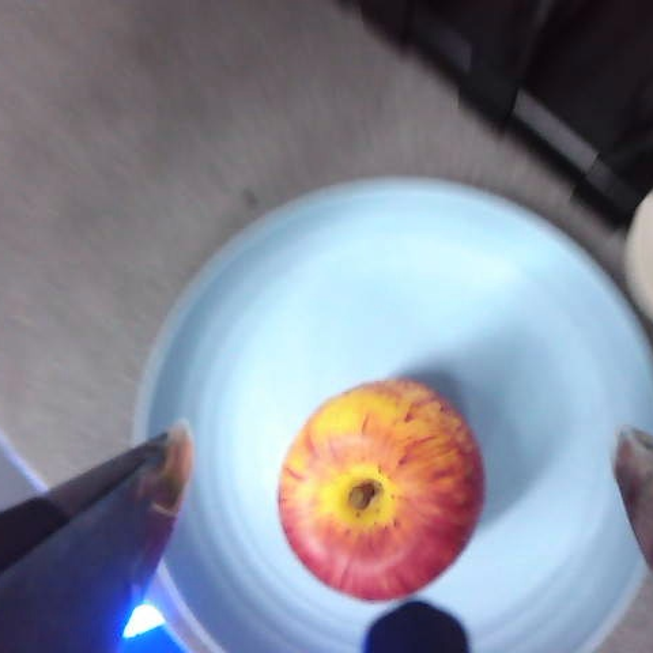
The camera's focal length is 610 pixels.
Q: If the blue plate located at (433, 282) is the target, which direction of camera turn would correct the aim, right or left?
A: right
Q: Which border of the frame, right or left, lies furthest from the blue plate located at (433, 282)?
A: left
